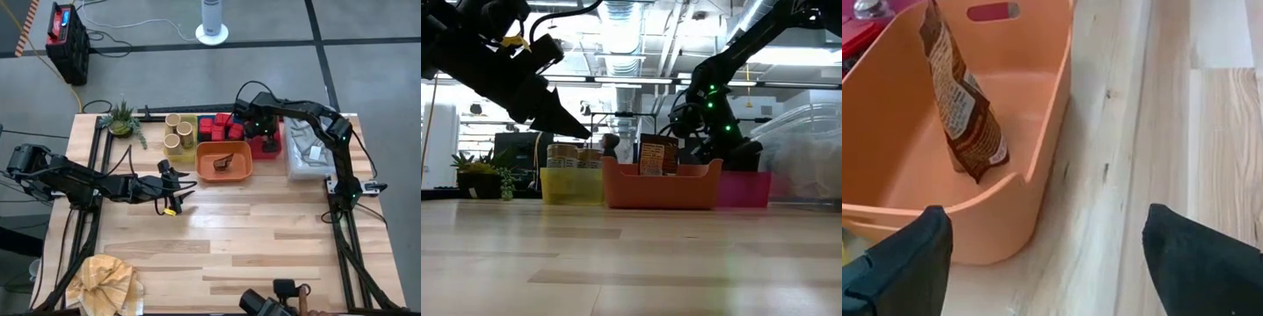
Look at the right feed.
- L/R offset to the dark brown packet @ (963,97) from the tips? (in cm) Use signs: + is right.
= -4.1
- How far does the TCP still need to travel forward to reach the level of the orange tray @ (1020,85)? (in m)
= 0.253
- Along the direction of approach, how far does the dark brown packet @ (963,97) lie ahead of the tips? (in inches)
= 5.9
